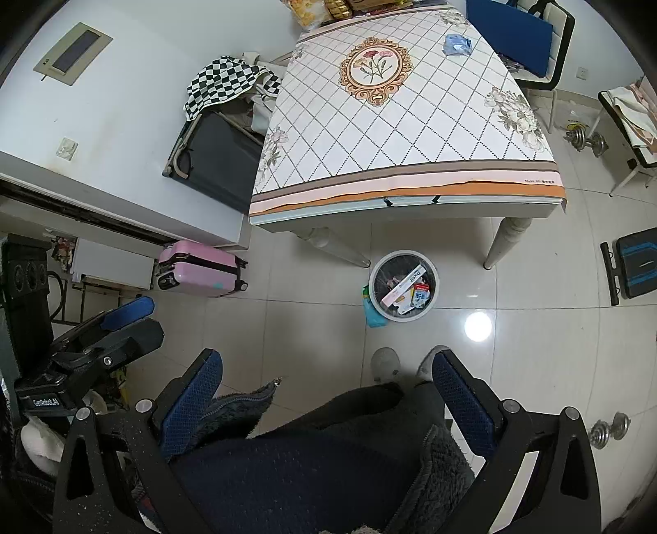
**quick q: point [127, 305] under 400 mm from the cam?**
Yep.

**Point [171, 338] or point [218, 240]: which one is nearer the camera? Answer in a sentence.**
Checking point [171, 338] against point [218, 240], the one with less depth is point [218, 240].

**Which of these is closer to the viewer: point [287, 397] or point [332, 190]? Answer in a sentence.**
In the depth comparison of point [287, 397] and point [332, 190], the closer one is point [332, 190].

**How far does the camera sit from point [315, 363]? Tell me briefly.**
From the lens, point [315, 363] is about 1186 mm away.

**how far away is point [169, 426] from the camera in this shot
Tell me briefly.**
The photo places point [169, 426] at a depth of 63 mm.

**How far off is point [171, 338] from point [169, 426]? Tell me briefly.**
From point [169, 426] to point [171, 338] it is 2139 mm.

